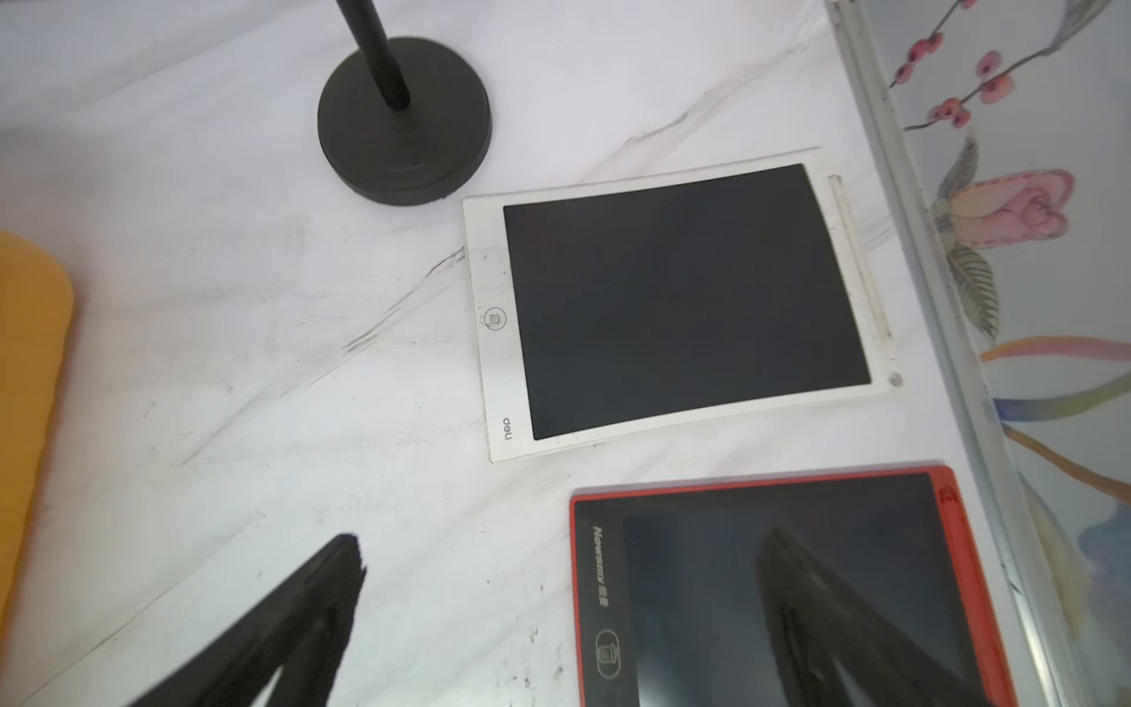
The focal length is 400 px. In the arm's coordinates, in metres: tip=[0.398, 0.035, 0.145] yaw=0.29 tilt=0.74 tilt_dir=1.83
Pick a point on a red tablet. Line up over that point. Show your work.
Red tablet: pixel (784, 581)
Spot straight below the gripper: (547, 503)
Error right in the image ≈ 0.051 m
Error up in the image ≈ -0.002 m
Image right, in the arm's axes = (cos(yaw), sin(yaw)) = (cos(0.29), sin(0.29)) = (0.958, 0.286)
Image up, in the arm's axes = (-sin(yaw), cos(yaw)) = (-0.286, 0.958)
Move = error right × image right + error up × image up = 0.051 × (0.958, 0.286) + (-0.002) × (-0.286, 0.958) = (0.049, 0.013) m
Target = tip + move = (0.398, 0.035) + (0.049, 0.013) = (0.447, 0.048) m
Distance to move = √(0.049² + 0.013²) = 0.051 m
Already lined up (within 0.02 m)? 0.051 ≥ 0.02, so no
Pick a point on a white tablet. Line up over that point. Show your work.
White tablet: pixel (674, 301)
Spot straight below the gripper: (547, 503)
Error right in the image ≈ 0.080 m
Error up in the image ≈ 0.113 m
Image right, in the arm's axes = (cos(yaw), sin(yaw)) = (cos(0.29), sin(0.29)) = (0.958, 0.286)
Image up, in the arm's axes = (-sin(yaw), cos(yaw)) = (-0.286, 0.958)
Move = error right × image right + error up × image up = 0.080 × (0.958, 0.286) + 0.113 × (-0.286, 0.958) = (0.044, 0.131) m
Target = tip + move = (0.398, 0.035) + (0.044, 0.131) = (0.442, 0.166) m
Distance to move = √(0.044² + 0.131²) = 0.138 m
Already lined up (within 0.02 m)? 0.138 ≥ 0.02, so no
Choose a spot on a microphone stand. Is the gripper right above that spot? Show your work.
Microphone stand: pixel (403, 123)
Spot straight below the gripper: (547, 503)
Error right in the image ≈ -0.095 m
Error up in the image ≈ 0.216 m
Image right, in the arm's axes = (cos(yaw), sin(yaw)) = (cos(0.29), sin(0.29)) = (0.958, 0.286)
Image up, in the arm's axes = (-sin(yaw), cos(yaw)) = (-0.286, 0.958)
Move = error right × image right + error up × image up = -0.095 × (0.958, 0.286) + 0.216 × (-0.286, 0.958) = (-0.153, 0.180) m
Target = tip + move = (0.398, 0.035) + (-0.153, 0.180) = (0.245, 0.215) m
Distance to move = √((-0.153)² + 0.180²) = 0.236 m
Lined up (within 0.02 m)? 0.236 ≥ 0.02, so no
